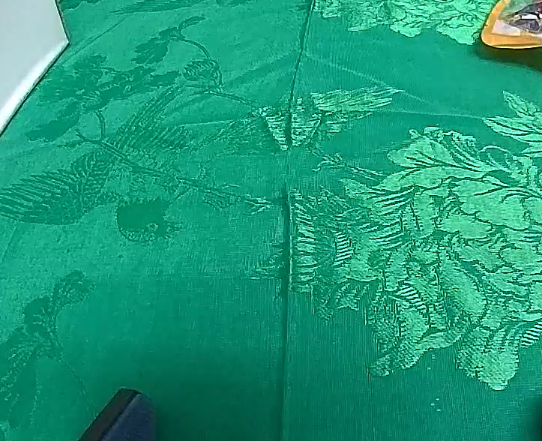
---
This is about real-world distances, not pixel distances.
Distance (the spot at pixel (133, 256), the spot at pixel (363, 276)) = 76 mm.
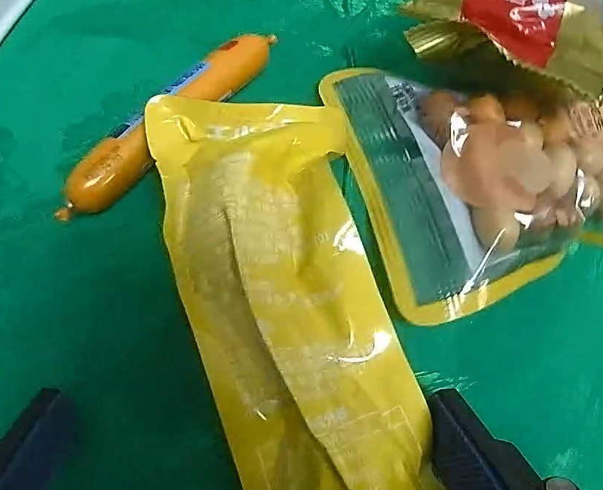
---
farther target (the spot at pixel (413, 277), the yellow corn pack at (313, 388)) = The spot at pixel (413, 277).
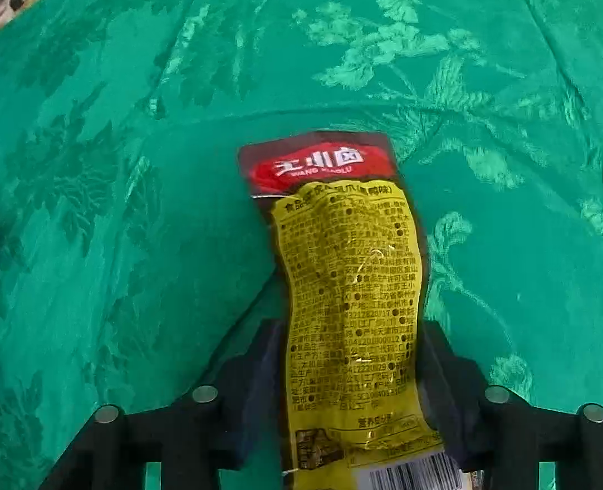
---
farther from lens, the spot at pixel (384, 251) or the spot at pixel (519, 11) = The spot at pixel (519, 11).
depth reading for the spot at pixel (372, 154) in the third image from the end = 168 mm.
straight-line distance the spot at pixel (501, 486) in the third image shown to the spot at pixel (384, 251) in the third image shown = 83 mm.
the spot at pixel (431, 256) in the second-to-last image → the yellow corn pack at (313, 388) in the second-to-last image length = 58 mm.
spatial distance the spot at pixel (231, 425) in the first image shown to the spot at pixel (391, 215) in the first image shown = 83 mm.
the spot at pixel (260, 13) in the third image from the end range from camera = 265 mm.
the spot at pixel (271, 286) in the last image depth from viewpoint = 136 mm.
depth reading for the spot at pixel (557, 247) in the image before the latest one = 137 mm.
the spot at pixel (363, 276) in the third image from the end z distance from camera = 134 mm.
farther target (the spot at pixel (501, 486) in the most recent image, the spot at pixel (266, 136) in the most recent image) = The spot at pixel (266, 136) in the most recent image.
